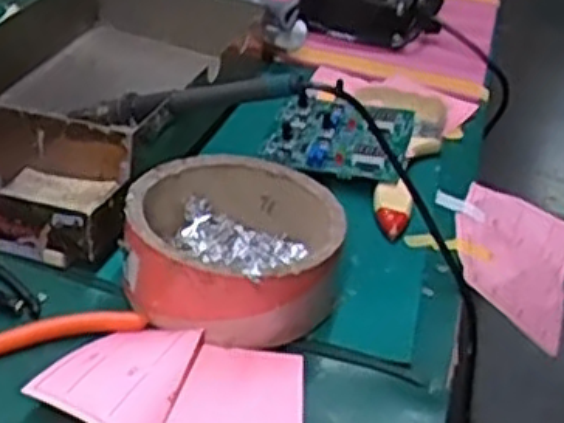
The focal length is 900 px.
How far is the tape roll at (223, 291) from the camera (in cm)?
51.9
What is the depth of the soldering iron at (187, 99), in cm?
57.3
